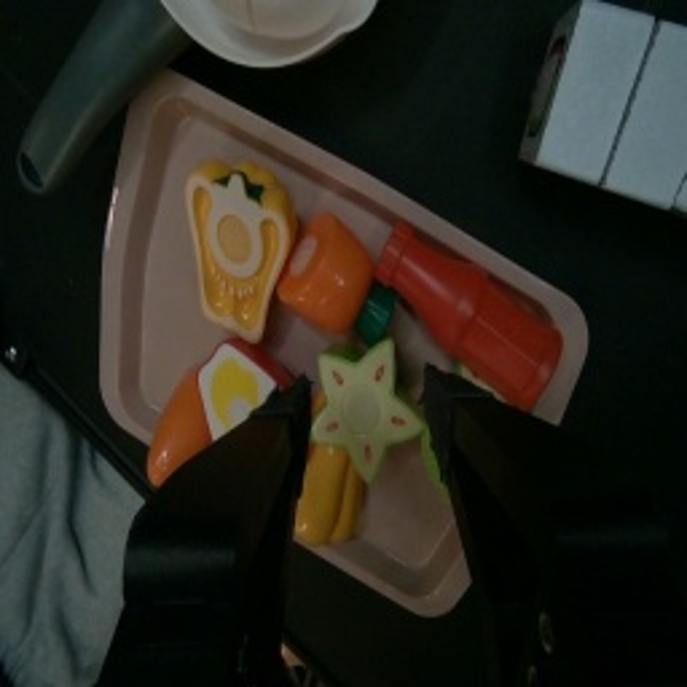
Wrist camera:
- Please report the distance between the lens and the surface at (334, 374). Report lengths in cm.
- approximately 18.1 centimeters
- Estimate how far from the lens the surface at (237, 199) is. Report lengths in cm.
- approximately 17.0 centimeters
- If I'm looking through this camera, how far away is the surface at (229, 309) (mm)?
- approximately 187 millimeters
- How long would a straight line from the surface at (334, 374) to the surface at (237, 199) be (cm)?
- approximately 6.7 centimeters
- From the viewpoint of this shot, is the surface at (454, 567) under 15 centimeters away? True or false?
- false
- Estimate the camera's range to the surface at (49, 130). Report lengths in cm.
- approximately 16.7 centimeters
